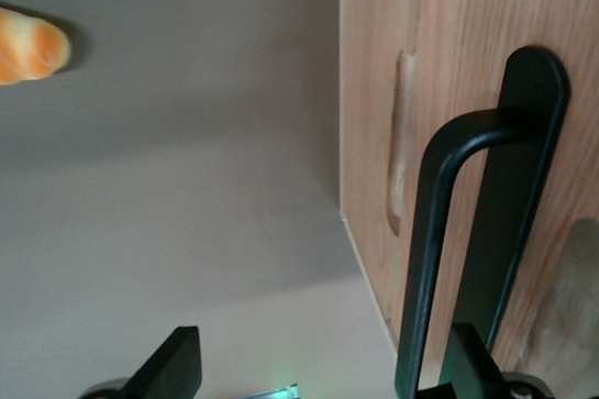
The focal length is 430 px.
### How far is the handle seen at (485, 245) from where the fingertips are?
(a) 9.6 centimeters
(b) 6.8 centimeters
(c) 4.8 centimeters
b

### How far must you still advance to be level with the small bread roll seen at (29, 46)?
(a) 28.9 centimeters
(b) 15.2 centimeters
b

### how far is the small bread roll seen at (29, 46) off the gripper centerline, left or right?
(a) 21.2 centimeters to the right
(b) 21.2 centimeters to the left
b

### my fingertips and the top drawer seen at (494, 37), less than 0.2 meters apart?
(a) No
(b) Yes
b

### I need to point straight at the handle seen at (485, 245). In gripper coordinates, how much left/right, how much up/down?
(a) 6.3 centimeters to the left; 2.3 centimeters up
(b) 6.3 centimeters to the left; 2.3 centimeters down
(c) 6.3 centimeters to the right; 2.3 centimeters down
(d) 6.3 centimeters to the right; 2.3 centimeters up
d

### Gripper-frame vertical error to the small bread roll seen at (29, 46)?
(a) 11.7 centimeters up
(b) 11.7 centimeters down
a

